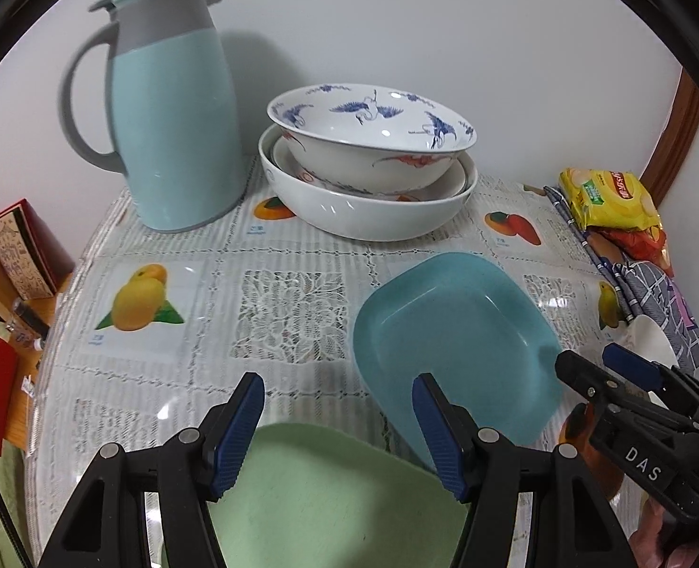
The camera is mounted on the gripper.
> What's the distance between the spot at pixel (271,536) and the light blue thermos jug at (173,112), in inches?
11.2 inches.
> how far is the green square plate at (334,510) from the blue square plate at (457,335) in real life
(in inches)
5.5 inches.
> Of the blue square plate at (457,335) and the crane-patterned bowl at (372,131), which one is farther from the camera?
The crane-patterned bowl.
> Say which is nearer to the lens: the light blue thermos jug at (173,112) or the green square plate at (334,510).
The green square plate.
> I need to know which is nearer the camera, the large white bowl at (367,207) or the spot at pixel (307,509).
The spot at pixel (307,509).
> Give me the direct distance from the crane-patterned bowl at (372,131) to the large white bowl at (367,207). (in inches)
6.3 inches.
